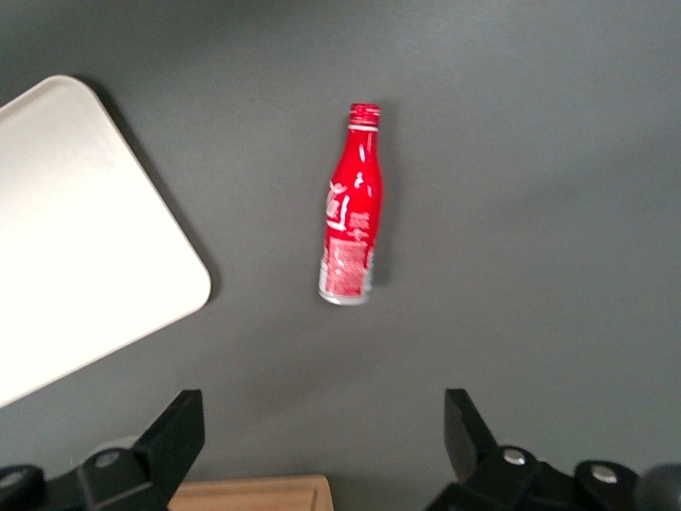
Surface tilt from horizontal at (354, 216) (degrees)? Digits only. 8
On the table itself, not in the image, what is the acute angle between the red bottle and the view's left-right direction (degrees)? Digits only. 84
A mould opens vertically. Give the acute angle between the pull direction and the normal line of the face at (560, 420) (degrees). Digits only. 0
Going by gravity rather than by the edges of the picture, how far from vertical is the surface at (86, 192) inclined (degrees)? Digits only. 90
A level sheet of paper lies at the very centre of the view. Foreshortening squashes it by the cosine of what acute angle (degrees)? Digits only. 16
